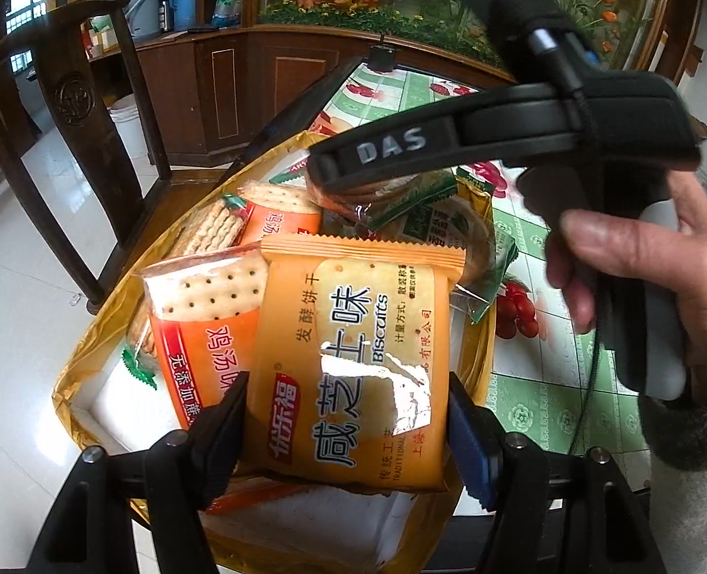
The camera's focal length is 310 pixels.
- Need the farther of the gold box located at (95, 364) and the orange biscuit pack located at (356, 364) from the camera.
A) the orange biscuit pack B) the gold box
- B
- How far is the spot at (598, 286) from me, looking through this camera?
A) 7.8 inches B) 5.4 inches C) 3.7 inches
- C
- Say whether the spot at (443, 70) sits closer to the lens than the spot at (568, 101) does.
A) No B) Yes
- A
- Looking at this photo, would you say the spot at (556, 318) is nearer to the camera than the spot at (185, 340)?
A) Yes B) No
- B
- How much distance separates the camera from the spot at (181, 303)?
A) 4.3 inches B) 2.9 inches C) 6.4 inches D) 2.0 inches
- A
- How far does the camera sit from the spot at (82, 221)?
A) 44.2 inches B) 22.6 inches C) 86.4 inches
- A
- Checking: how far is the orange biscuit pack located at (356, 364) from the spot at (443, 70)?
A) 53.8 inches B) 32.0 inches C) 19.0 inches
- A
